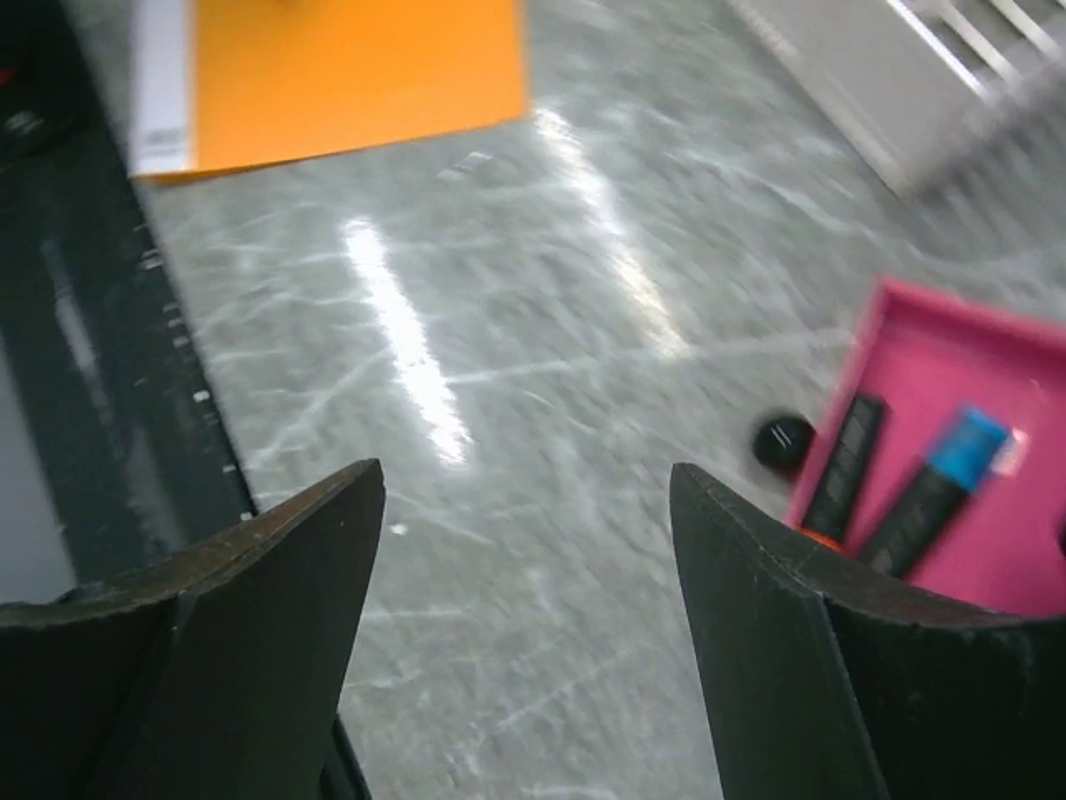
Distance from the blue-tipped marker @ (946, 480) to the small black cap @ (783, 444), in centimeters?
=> around 7.3 centimeters
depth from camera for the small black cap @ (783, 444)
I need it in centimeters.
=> around 29.9 centimeters
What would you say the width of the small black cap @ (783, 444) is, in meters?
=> around 0.025 meters
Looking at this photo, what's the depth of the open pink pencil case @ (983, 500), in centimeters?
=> around 30.1 centimeters
